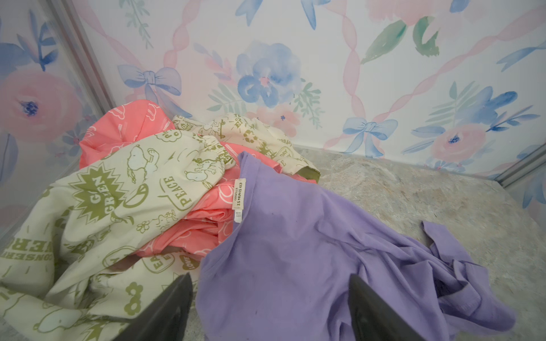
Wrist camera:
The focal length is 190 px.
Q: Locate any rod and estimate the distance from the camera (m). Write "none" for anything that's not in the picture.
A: none
Q: fingers to the cloth at <295, 251> how far
Answer in m. Digits only. Write "none" for anything that's not in the picture.
A: 0.17
